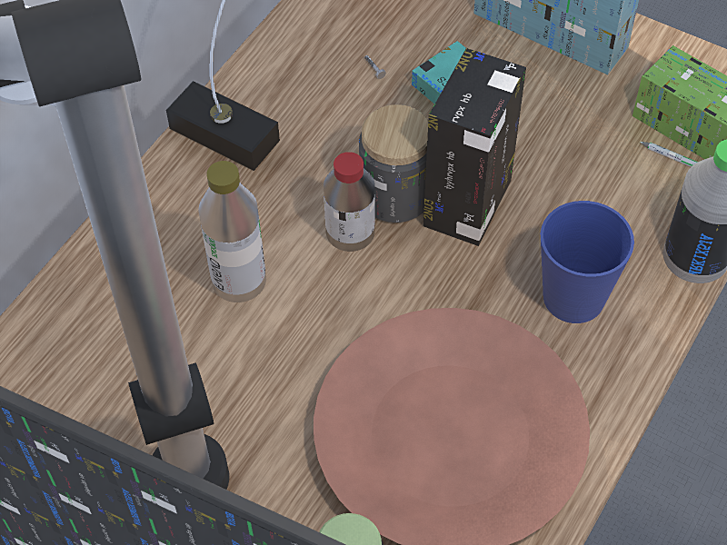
Looking at this photo, what's the depth of the cup at (582,251), in centimeters? Spell it out.
One hundred thirty-eight centimetres.
Tell me if the plate at (452,429) is farther away than point (44,80). Answer yes or no.
Yes.
From where this photo was taken, how far away is the bottle at (349,203), in centimeters? Spell it out.
One hundred thirty-six centimetres.
What's the depth to point (162,442), in centimeters? Spell it out.
One hundred seventeen centimetres.
depth of point (333,394)
Measure in centimeters. Spell it out.
One hundred thirty centimetres.
is point (265,60) further away than 100 centimetres from cam
Answer yes or no.
Yes.
